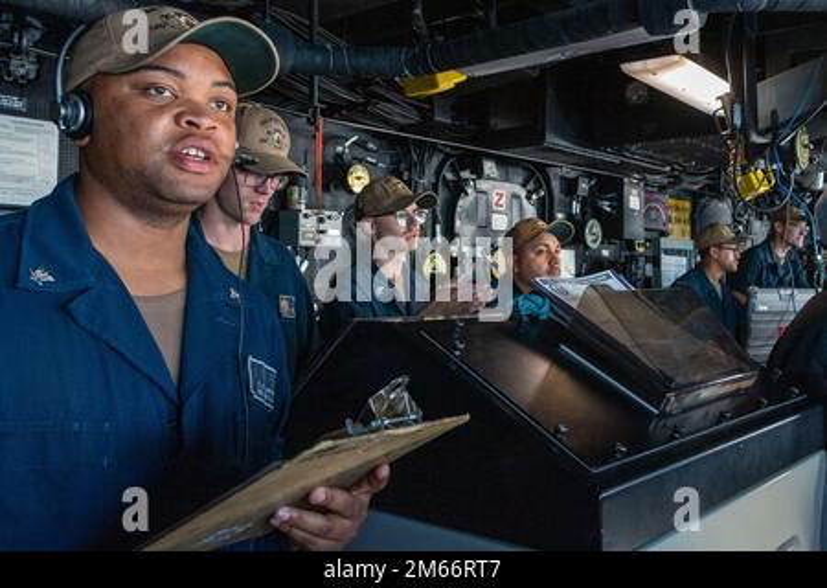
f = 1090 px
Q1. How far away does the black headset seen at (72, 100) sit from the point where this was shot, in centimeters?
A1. About 136.6 cm.

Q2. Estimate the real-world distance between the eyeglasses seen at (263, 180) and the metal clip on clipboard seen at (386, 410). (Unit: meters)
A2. About 1.040 m.

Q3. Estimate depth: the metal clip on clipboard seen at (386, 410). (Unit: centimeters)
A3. About 117.0 cm.

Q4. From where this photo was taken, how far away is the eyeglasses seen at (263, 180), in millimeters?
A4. About 2115 mm.

